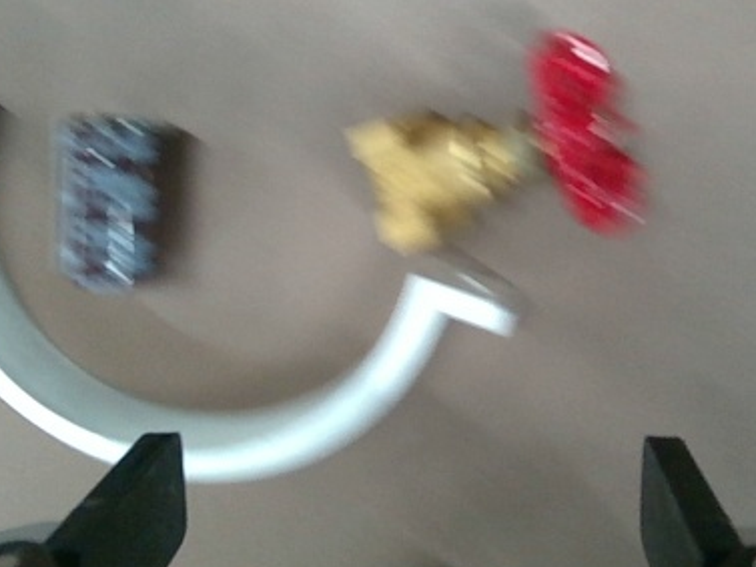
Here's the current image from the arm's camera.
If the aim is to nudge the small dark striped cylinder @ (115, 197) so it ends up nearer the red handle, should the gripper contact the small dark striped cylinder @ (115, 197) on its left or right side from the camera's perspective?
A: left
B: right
A
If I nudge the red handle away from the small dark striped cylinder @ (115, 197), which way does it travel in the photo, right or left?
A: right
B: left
A
